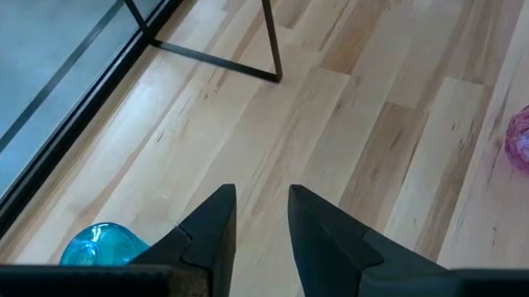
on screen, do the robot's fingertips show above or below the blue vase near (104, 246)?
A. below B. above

B

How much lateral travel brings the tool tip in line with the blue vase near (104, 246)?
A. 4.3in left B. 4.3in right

A

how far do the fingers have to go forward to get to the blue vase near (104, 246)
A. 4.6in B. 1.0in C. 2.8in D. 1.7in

A

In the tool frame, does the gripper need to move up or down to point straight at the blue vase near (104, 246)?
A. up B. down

B

